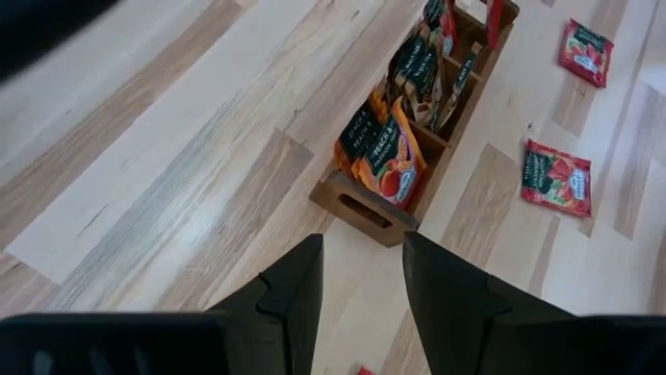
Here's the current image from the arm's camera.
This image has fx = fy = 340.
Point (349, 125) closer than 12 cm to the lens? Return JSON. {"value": false}
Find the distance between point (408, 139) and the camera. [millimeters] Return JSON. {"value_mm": 252}
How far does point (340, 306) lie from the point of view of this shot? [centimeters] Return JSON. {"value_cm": 25.8}
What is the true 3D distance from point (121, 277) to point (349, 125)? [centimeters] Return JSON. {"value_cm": 18.9}
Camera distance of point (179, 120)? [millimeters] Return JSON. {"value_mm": 272}
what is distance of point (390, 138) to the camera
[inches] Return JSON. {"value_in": 9.2}
